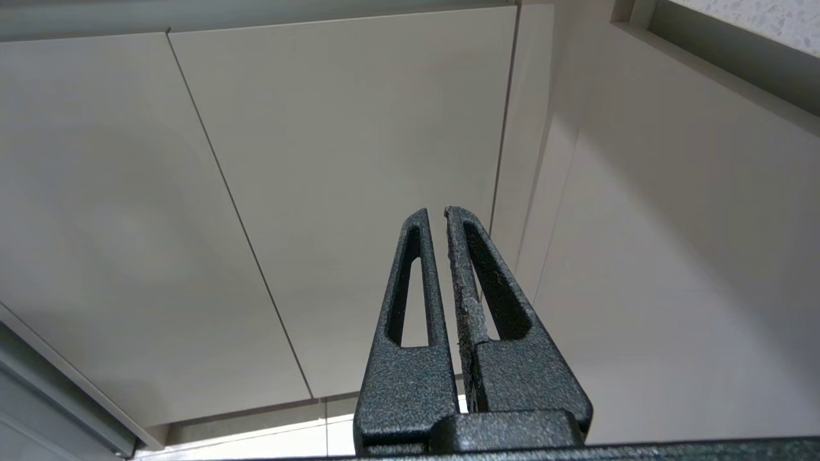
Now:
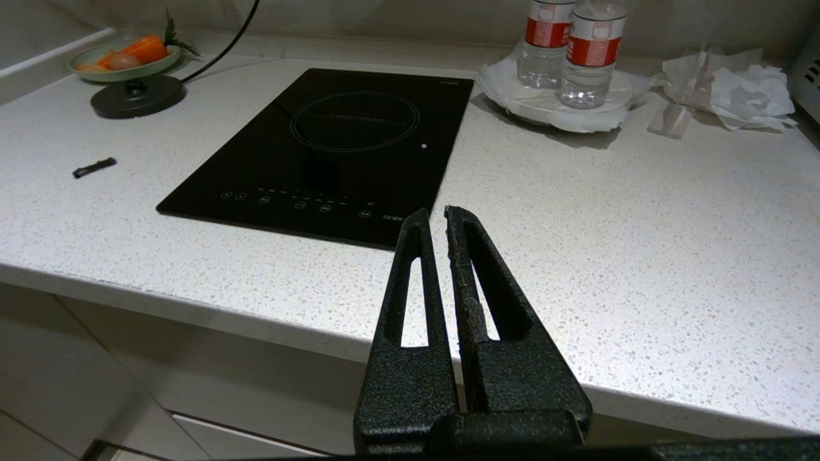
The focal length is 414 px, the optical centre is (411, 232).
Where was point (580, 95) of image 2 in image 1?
out of view
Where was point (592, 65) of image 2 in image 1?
out of view
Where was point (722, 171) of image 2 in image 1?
out of view
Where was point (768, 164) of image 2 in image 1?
out of view
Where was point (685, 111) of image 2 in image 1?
out of view
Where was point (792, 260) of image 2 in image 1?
out of view
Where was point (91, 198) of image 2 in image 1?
hidden
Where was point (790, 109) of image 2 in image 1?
out of view
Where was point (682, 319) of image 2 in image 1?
out of view
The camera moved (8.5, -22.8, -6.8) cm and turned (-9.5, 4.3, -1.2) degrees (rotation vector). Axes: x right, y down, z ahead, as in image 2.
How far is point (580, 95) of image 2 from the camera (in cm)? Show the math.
In image 1: out of view, so can't triangulate
Depth ≈ 55.8 cm
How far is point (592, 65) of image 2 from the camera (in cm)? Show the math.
In image 1: out of view, so can't triangulate
Depth ≈ 52.3 cm
